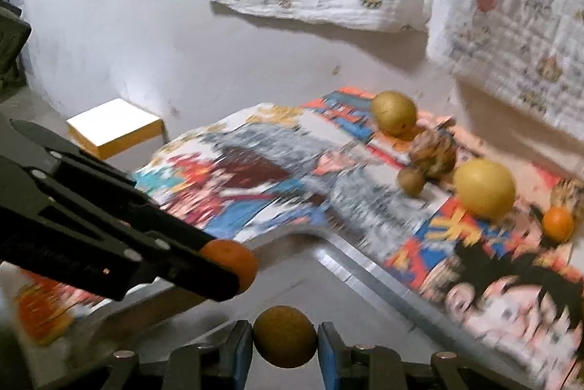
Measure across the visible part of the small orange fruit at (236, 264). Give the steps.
True size ≈ 3.1 cm
Edges: (213, 240), (253, 281)
Apparent size = √((253 - 213)² + (281 - 240)²) = 57 px
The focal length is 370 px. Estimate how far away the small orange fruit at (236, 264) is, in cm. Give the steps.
Depth = focal length × true size / apparent size = 370 × 3.1 / 57 = 20.1 cm
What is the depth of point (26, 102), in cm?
235.0
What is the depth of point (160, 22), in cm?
80.8
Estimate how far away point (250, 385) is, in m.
0.196
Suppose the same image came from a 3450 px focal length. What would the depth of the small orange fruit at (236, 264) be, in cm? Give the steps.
Depth = focal length × true size / apparent size = 3450 × 3.1 / 57 = 187.6 cm
